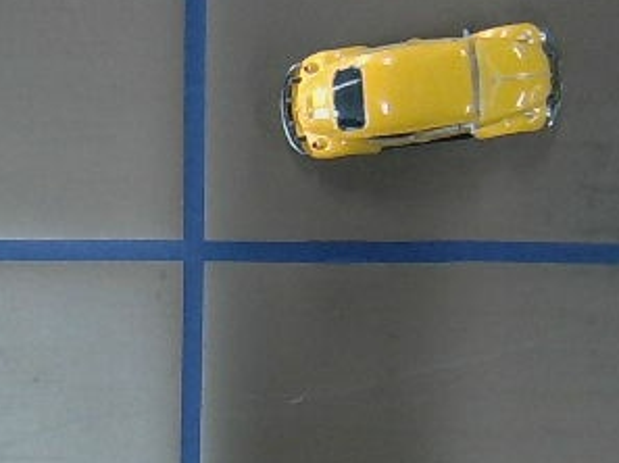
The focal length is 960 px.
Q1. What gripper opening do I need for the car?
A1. Approx. 0.044 metres.

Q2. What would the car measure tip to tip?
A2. Approx. 0.122 metres.

